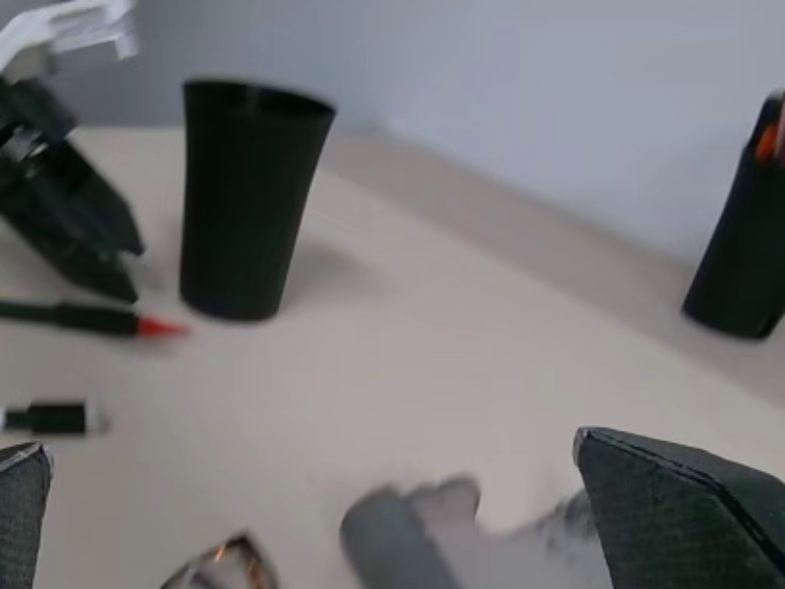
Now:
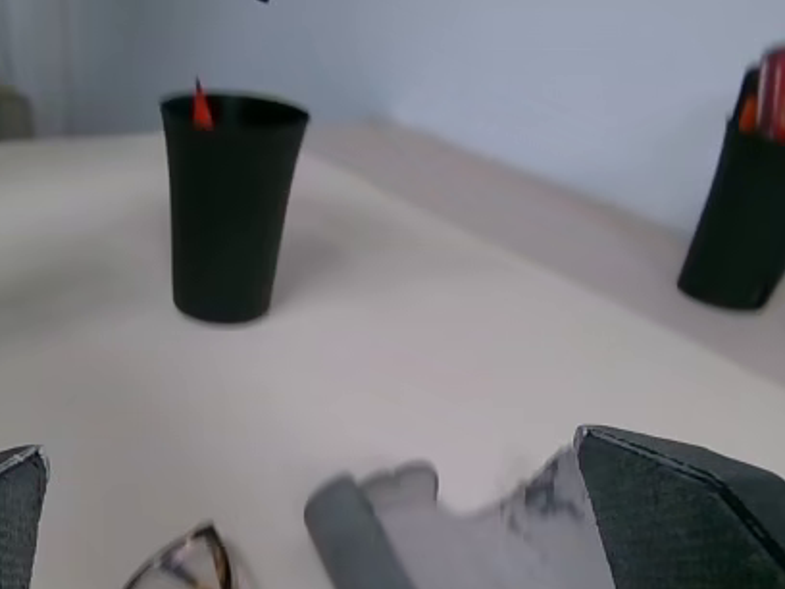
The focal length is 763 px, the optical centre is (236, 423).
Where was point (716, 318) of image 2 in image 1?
[722, 345]
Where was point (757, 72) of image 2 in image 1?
[778, 101]
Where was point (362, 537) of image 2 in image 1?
[412, 555]
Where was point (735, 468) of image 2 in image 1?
on the gripper
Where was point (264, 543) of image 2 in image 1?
[297, 557]
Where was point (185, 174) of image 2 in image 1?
[210, 161]
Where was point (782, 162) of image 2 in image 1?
out of view
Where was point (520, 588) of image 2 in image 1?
out of view
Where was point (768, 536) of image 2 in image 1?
on the gripper
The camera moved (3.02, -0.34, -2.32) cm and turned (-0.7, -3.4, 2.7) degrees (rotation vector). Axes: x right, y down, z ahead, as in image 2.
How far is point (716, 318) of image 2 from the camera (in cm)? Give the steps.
Same point in image 1: (722, 345)
Lens distortion: small
With the camera's turn undone = (722, 345) rotated by (0.7, 3.4, -2.7) degrees = (784, 307)
Parallax in x = 784 - 716 = 68 px
Pixels from centre = 784 - 236 = 548 px
Depth = (focal length × move right - pixels from centre × move ahead) / parallax = (763 × 3.02 - 548 × (-2.32)) / 68 = (2304.26 - (-1271.36)) / 68 = 3575.62 / 68 = 52.6 cm
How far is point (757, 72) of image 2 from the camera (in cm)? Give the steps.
Same point in image 1: (778, 101)
Lens distortion: too large to triangulate
Estimated depth ≈ 47.2 cm
